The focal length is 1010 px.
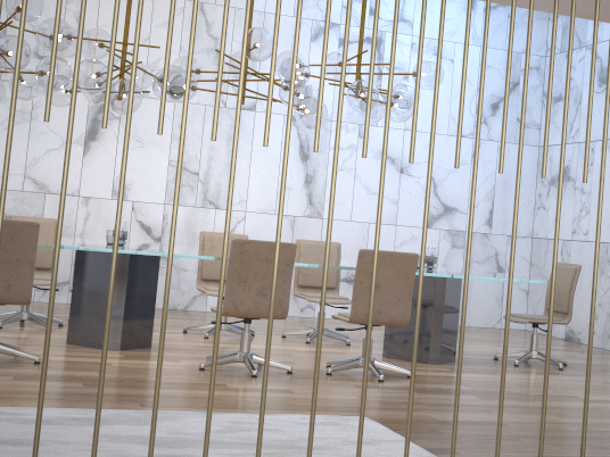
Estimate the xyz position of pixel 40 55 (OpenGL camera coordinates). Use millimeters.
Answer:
(-3063, 2017, -11753)

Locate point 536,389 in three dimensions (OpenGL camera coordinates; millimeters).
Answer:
(1840, -1275, -8030)

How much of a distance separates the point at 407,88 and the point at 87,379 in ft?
14.0

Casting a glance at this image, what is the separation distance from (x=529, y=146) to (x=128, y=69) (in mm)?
6956

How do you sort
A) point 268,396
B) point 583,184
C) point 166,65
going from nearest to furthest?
point 166,65 → point 268,396 → point 583,184

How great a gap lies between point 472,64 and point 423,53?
2.36 feet

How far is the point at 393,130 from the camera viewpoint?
13.0m

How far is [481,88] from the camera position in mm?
4888

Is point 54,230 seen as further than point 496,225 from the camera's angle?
No

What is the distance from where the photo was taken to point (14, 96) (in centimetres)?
427

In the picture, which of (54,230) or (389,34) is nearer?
(54,230)

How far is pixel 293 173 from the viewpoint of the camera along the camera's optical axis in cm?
1265

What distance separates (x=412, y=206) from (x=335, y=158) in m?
8.54

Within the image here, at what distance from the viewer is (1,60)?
7.60 m

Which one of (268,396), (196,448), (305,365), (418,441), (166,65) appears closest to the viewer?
(166,65)

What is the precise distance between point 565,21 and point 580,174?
2.19m

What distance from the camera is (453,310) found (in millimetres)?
9314

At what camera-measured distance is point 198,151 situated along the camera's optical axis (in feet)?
40.4

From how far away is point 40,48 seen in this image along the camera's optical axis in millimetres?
11748

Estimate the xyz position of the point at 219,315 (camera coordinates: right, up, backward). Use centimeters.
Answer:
(-38, -38, -455)

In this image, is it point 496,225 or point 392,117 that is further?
point 496,225

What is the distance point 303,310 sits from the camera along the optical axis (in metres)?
12.7

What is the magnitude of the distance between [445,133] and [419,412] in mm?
7198
